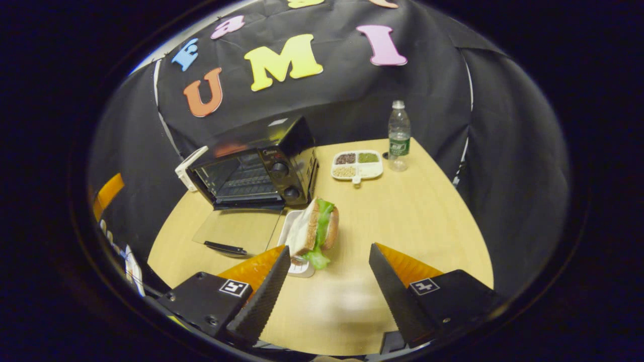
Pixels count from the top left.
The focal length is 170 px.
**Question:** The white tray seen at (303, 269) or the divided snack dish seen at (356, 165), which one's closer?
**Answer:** The white tray.

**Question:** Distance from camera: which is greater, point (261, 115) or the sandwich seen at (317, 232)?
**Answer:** Point (261, 115).

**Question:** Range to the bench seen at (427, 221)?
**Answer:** 28.6 centimetres.

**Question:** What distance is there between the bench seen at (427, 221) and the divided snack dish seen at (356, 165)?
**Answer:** 28.6 centimetres.

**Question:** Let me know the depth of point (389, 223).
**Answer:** 31.3 centimetres.

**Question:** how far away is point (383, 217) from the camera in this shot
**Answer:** 33.1 centimetres.

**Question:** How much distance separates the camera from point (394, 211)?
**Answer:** 33.5 centimetres.

